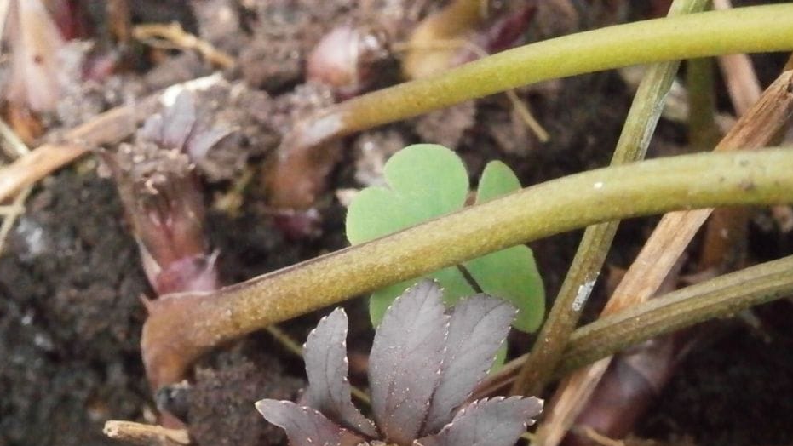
Prompt: Could you tell me the width of the small green seedling located at 438,197? Spell it out.
Response: Twenty-four millimetres

Prompt: What distance separates the twig located at 656,271 from the camera? Spell it out.
Response: One hundred sixty-six millimetres

Prompt: What's the depth of the small green seedling located at 438,197 in this frame? Spell it out.
Response: One hundred sixty-one millimetres

